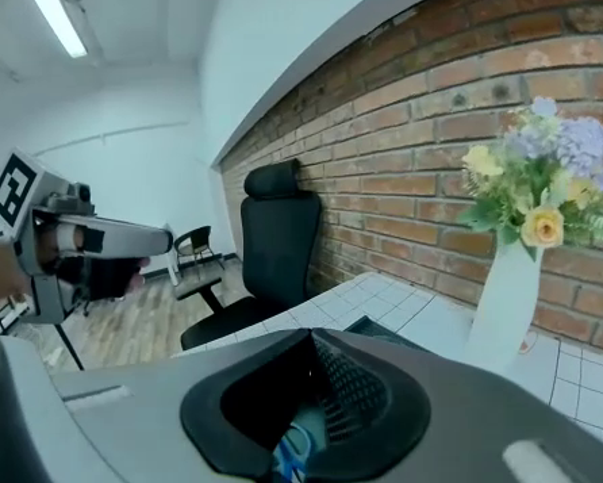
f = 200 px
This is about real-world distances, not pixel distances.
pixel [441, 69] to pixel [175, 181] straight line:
301 cm
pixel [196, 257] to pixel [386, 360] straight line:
309 cm
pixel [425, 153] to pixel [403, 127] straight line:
8 cm
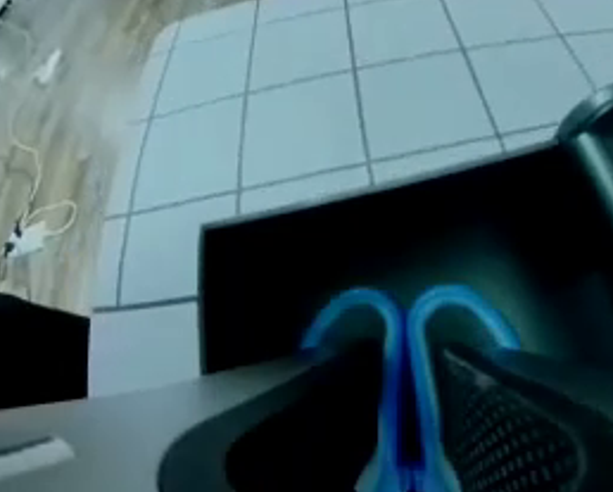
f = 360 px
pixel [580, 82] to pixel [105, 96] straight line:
181 cm
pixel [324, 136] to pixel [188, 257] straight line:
9 cm
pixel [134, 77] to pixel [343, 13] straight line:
160 cm
